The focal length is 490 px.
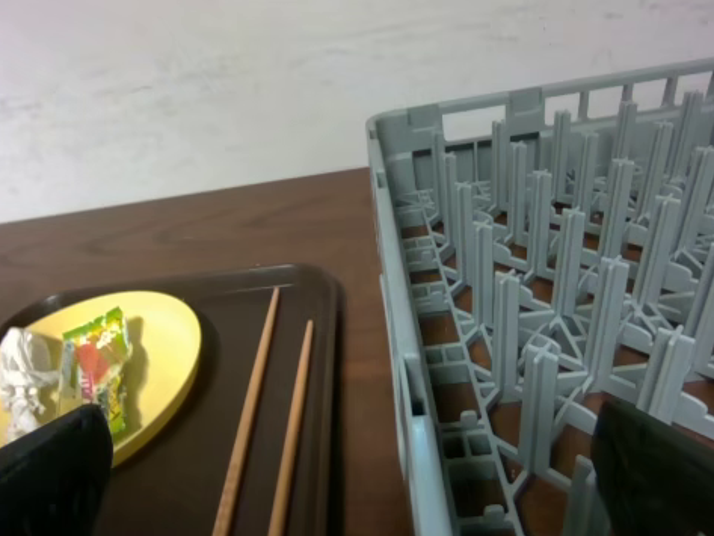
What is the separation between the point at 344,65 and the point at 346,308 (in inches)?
11.84

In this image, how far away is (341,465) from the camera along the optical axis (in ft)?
0.89

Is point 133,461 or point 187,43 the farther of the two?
point 187,43

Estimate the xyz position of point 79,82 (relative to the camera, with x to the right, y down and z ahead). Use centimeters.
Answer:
(-31.8, -21.3, 54.7)

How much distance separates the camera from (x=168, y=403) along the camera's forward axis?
1.011ft

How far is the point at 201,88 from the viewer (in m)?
0.55

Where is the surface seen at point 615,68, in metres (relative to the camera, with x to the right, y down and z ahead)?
(0.287, -0.222, 0.550)

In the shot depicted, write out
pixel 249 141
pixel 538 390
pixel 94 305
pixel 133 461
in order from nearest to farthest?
pixel 538 390 → pixel 133 461 → pixel 94 305 → pixel 249 141

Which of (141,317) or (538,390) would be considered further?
(141,317)

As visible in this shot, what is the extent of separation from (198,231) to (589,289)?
39.0cm

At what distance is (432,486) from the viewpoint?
0.15 metres

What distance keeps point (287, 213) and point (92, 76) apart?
27.4 centimetres

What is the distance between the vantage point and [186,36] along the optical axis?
524 millimetres

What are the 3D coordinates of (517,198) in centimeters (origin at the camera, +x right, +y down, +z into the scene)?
(13.6, -5.9, 42.2)

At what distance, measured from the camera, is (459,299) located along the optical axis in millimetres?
359

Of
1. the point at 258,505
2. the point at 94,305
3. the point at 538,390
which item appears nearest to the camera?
the point at 538,390

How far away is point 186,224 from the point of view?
0.55 meters

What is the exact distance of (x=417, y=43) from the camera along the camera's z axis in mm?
531

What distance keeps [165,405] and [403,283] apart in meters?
0.18

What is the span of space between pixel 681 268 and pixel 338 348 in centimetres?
23.8

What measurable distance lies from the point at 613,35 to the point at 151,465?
596 millimetres

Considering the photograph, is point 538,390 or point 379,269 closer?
point 538,390

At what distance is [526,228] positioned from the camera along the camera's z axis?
1.400 ft
